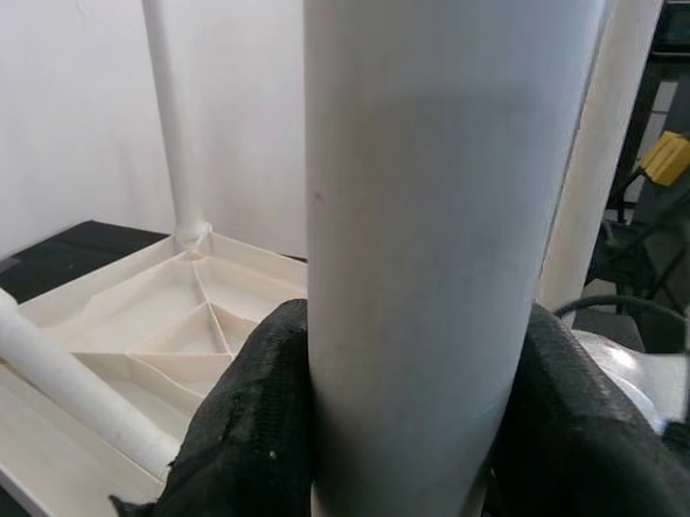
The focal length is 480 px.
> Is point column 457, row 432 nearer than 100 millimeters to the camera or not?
Yes
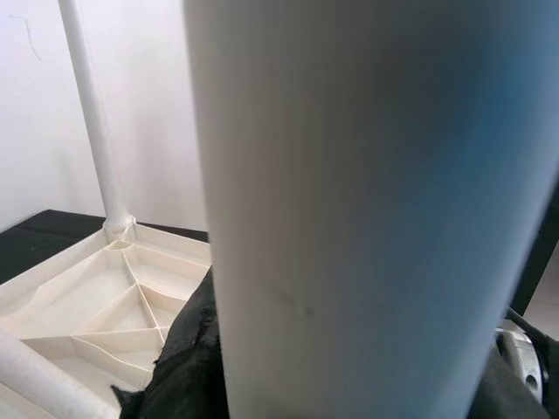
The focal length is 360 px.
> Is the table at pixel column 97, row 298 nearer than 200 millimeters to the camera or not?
No
